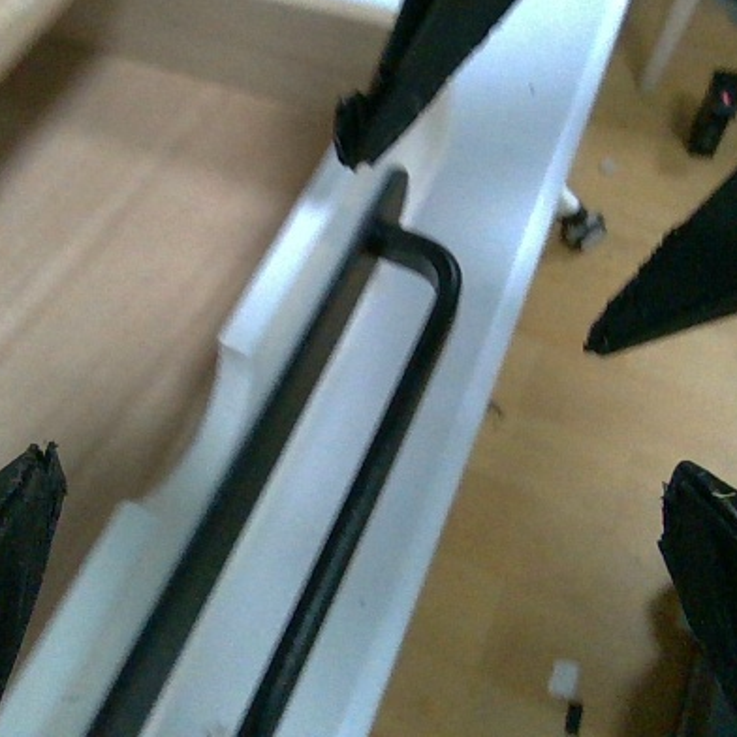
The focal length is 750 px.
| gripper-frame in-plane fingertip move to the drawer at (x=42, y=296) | left: 0.10 m, down: 0.07 m |
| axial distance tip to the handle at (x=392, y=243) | 0.12 m |
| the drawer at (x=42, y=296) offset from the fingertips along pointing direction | 0.16 m |
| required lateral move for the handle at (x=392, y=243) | right |
